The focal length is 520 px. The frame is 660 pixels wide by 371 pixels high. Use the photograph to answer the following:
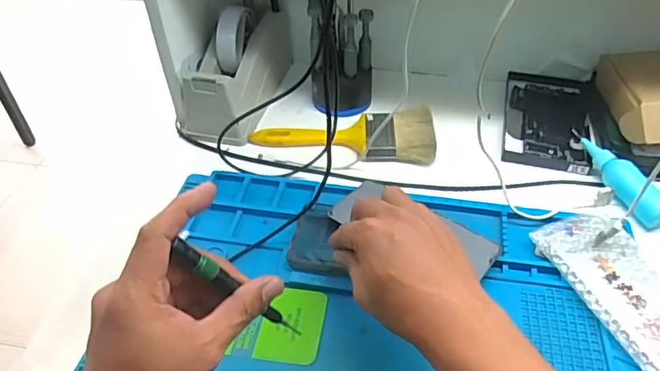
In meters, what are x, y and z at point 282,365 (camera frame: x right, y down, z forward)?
(-0.039, 0.150, 0.429)

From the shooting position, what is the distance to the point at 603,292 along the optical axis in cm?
45.1

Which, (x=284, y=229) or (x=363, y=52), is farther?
(x=363, y=52)

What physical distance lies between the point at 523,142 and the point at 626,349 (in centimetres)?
27.9

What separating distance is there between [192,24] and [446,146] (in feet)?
1.121

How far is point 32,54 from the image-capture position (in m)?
1.715

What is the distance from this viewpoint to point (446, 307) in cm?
33.7

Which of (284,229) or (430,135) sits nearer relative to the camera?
(284,229)

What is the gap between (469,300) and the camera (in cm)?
34.1

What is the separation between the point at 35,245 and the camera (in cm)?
170.9

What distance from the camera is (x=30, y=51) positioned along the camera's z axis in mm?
1703

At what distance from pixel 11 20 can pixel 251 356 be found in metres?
1.645

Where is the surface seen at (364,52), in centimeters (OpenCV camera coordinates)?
(4.2, -16.4, 63.3)

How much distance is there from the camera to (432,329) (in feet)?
1.095

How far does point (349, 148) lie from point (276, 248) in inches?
6.71

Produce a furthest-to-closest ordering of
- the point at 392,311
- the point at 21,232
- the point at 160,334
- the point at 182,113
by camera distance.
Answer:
the point at 21,232, the point at 182,113, the point at 392,311, the point at 160,334

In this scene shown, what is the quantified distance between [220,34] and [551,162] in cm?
42.2

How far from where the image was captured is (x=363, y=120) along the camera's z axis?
0.639m

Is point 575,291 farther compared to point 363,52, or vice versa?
point 363,52

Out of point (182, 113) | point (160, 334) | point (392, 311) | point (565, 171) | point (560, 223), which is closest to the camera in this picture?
point (160, 334)

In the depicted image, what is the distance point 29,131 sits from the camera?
5.830 ft

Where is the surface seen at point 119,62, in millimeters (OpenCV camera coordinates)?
(-774, -456, 1946)

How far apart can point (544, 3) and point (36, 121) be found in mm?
1705
